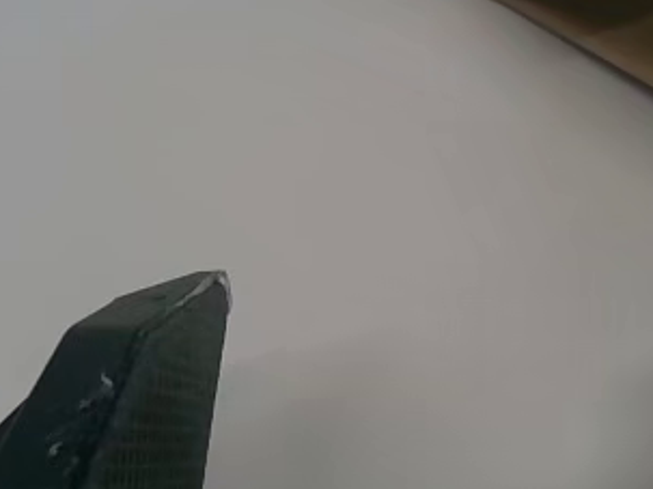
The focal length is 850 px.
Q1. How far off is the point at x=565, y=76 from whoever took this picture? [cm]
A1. 17.1

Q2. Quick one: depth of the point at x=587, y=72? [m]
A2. 0.171

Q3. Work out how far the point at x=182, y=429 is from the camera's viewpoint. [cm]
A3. 8.4

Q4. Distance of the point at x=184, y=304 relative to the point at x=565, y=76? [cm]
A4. 11.3

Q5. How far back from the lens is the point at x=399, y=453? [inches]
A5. 4.5

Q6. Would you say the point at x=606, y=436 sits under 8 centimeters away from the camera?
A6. No.

